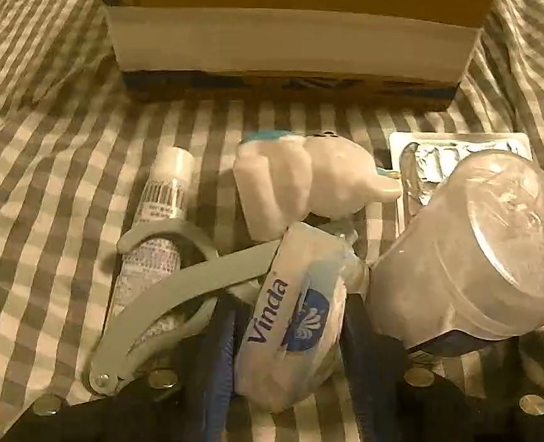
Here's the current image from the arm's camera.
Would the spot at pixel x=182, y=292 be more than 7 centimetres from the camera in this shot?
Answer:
yep
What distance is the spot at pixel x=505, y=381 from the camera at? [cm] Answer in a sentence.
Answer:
The estimated depth of the spot at pixel x=505, y=381 from the camera is 14.4 centimetres.
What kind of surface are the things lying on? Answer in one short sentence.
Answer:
They are lying on a wrinkled, checked cloth.
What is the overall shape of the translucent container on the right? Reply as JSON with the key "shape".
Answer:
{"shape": "cylindrical"}
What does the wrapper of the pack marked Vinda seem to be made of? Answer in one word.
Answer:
Plastic
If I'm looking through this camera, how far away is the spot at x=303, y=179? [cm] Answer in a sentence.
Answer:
From the viewpoint of this photo, the spot at x=303, y=179 is 14.7 centimetres away.
